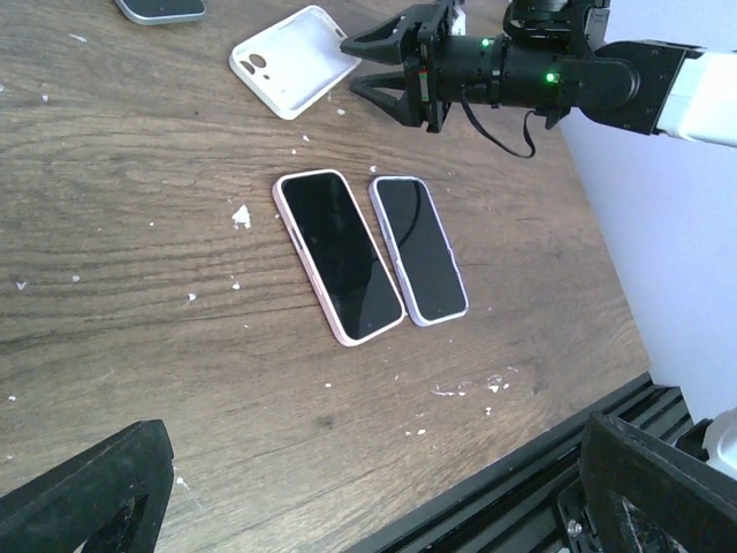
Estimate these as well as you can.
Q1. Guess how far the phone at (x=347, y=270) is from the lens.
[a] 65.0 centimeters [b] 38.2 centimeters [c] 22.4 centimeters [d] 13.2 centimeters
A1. b

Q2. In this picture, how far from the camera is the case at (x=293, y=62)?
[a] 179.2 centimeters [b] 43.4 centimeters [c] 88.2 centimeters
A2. b

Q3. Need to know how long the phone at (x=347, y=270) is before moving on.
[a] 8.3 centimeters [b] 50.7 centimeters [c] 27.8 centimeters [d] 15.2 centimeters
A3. d

